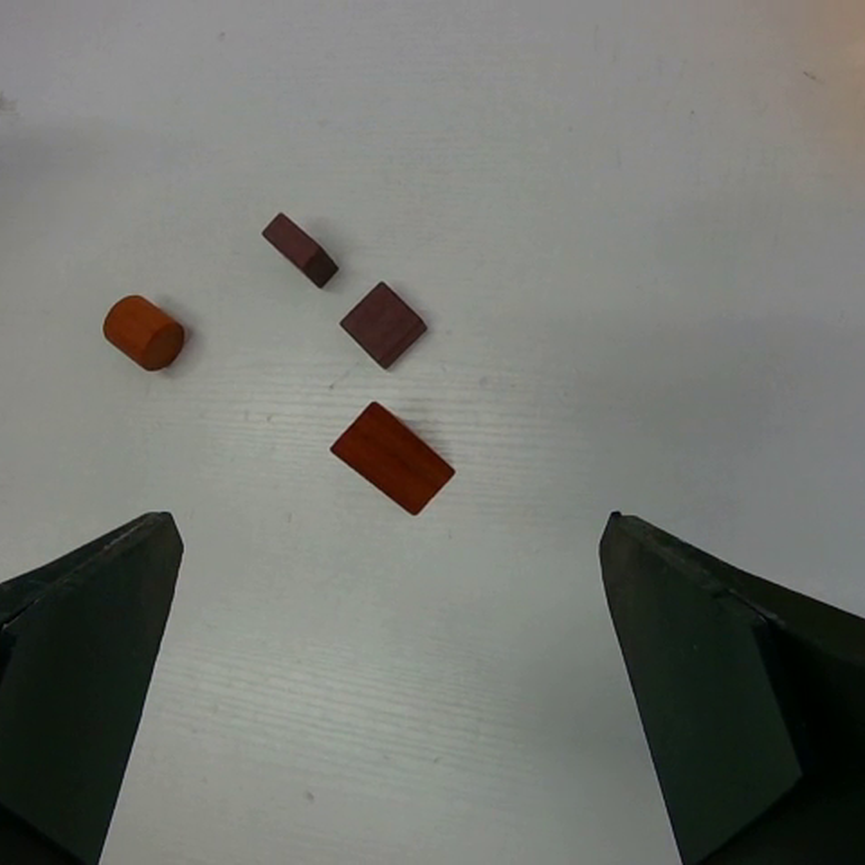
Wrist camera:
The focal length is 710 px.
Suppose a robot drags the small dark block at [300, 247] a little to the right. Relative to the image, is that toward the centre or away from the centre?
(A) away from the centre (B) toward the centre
(B) toward the centre

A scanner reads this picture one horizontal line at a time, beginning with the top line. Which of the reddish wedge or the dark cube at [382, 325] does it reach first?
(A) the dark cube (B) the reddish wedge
(A) the dark cube

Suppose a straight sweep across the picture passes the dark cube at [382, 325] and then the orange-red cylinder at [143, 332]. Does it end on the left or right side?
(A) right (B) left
(B) left

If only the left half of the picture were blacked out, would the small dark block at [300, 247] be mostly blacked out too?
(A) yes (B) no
(A) yes

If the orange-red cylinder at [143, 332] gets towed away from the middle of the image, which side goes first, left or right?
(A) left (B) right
(A) left

